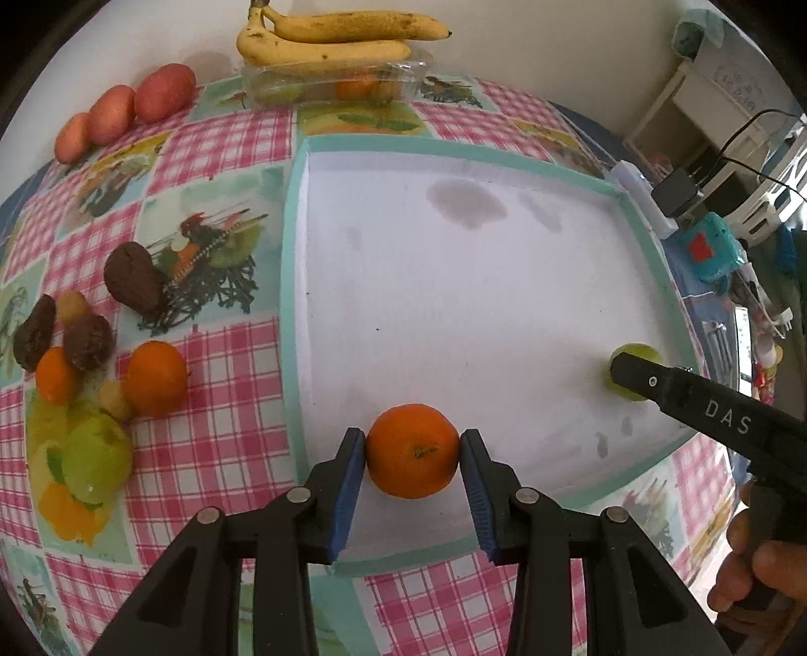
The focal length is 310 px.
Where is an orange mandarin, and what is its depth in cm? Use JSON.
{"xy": [412, 456], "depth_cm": 10.7}
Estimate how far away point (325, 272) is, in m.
0.16
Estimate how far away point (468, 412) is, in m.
0.15
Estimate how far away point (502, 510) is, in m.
0.07
